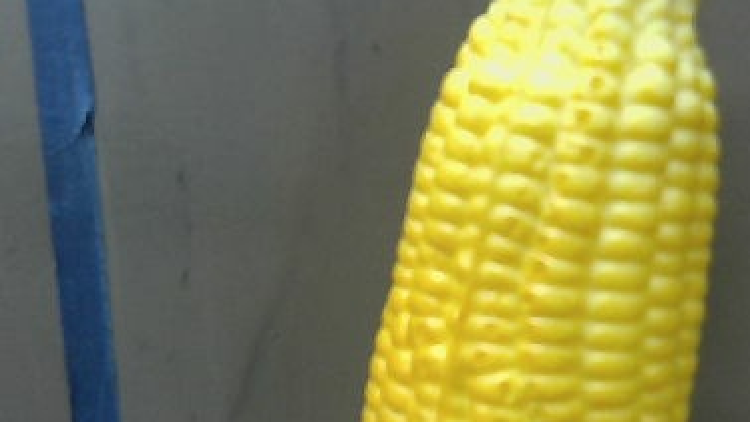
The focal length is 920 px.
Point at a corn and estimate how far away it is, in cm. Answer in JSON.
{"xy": [536, 363], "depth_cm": 11.4}
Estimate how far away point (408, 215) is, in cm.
12.3
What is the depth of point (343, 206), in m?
0.16
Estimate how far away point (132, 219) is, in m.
0.16
